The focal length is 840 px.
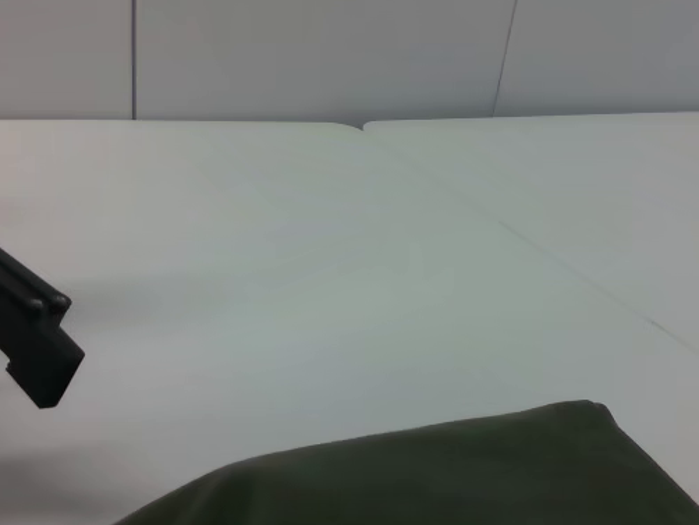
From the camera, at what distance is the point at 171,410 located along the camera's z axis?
1.214 feet

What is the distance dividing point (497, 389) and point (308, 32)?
485mm

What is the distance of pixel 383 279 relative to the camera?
518 millimetres

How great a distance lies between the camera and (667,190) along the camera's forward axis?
75.8 cm

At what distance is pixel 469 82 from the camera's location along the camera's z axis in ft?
2.955

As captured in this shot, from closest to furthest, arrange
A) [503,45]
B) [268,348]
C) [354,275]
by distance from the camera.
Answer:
[268,348], [354,275], [503,45]

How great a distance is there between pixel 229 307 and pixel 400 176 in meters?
0.286

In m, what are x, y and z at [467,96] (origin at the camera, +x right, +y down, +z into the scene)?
(0.126, -0.177, 0.907)

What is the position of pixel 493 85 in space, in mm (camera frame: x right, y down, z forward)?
(155, -191, 914)

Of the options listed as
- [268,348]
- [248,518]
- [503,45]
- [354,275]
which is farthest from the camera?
[503,45]

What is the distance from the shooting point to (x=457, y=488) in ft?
0.929

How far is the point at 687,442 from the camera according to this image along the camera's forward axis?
391mm

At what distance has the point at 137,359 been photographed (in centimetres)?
40.4

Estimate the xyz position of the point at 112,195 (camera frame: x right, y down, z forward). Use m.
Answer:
(-0.164, -0.046, 0.594)

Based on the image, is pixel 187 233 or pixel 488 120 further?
pixel 488 120

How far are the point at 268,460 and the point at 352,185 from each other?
422 millimetres

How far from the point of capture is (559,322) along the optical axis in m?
0.491

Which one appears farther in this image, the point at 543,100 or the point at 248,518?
the point at 543,100

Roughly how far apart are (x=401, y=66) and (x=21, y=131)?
0.366m

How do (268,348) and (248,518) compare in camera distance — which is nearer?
(248,518)

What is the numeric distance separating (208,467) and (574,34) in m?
0.740

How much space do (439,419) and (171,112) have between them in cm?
48.7

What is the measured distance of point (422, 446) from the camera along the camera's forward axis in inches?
11.86
